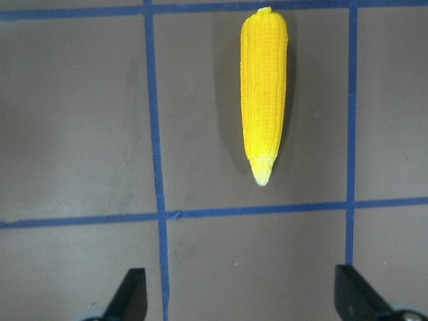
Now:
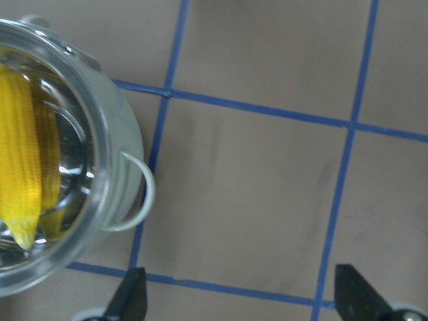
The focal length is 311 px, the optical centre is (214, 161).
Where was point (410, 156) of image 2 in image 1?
[225, 31]
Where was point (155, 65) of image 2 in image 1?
out of view
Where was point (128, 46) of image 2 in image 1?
out of view
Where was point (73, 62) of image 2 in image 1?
out of view
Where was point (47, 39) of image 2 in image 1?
out of view
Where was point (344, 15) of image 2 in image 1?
out of view
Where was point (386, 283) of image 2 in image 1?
[230, 179]
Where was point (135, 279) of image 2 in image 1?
on the gripper
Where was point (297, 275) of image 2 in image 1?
[132, 191]
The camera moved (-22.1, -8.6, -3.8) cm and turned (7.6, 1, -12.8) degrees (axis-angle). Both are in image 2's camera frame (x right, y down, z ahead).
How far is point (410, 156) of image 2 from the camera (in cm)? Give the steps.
Same point in image 1: (225, 31)
Lens distortion: small
With the camera's turn undone = (225, 31) rotated by (-7.6, -1, 12.8) degrees = (242, 82)
Shift in x = 242 − 410 = -168 px
Pixels from centre = 242 − 214 = 28 px
Depth = (focal length × move right − pixels from centre × move ahead) / shift = (311 × (-22.1) − 28 × (-3.8)) / (-168) = (-6873.1 − (-106.4)) / (-168) = -6766.7 / (-168) = 40.3 cm
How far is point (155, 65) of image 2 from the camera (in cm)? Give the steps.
Same point in image 1: out of view, so can't triangulate
Depth ≈ 38.8 cm
